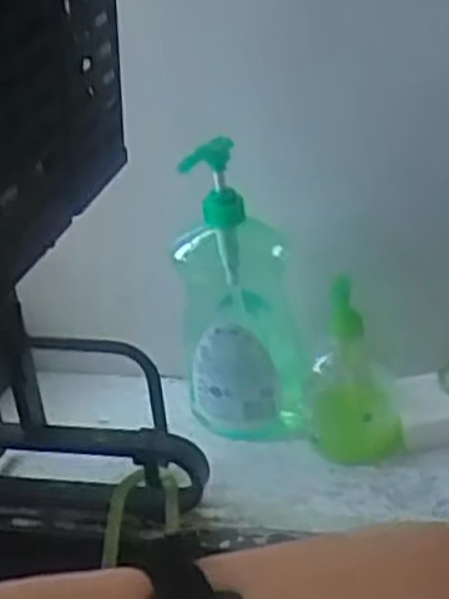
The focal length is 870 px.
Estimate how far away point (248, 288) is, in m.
0.741
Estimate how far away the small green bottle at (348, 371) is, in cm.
77.8
